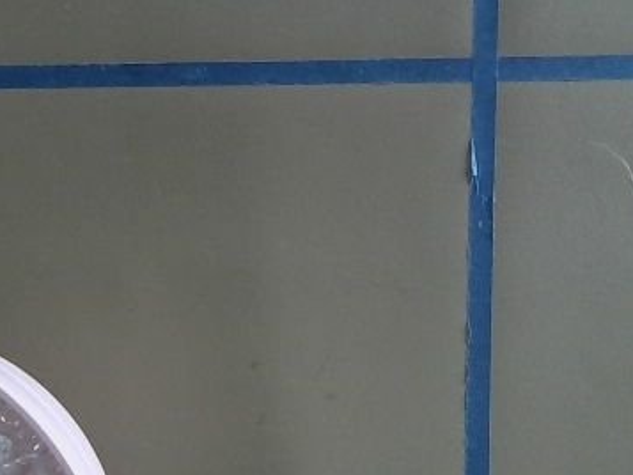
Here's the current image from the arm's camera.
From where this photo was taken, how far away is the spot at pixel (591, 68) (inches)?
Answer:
Depth: 13.8 inches.
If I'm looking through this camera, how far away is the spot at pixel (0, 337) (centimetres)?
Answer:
I'd estimate 35.9 centimetres.
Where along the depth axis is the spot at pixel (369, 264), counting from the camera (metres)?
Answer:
Somewhere near 0.355 metres.
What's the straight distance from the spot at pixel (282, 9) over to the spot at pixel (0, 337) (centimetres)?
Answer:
Roughly 19.1 centimetres.
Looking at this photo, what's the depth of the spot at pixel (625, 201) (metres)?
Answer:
The depth is 0.353 metres.
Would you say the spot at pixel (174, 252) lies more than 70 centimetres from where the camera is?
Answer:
no
